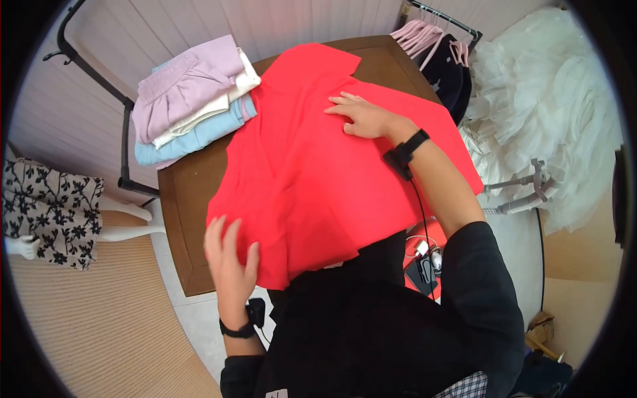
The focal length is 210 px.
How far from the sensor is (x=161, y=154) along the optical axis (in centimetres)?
36.5

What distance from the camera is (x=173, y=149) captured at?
1.208 ft

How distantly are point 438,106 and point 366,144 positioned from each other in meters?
0.24

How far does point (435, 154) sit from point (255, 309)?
15.98 inches

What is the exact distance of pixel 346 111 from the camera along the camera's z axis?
36.9cm

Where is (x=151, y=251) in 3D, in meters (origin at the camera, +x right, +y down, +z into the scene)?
(-1.204, 0.400, 1.100)

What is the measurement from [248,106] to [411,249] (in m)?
0.67

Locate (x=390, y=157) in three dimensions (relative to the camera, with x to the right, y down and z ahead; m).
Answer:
(0.138, -0.074, 0.360)

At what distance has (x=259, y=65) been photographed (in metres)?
0.43

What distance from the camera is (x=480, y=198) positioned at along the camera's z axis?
112.3cm

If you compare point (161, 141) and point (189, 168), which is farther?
point (189, 168)

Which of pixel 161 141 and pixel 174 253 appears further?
pixel 174 253

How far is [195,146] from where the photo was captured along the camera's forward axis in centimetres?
37.9

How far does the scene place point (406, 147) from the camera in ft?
1.00

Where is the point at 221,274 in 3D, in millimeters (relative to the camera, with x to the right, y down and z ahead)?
(-150, 122, 281)

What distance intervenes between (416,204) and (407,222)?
0.139 ft

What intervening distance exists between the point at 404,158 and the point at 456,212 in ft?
0.41

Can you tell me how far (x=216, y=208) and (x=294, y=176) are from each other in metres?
0.17

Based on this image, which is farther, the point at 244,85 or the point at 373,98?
the point at 373,98

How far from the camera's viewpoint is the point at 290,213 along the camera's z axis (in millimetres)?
378

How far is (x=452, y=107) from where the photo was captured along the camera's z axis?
0.54 meters
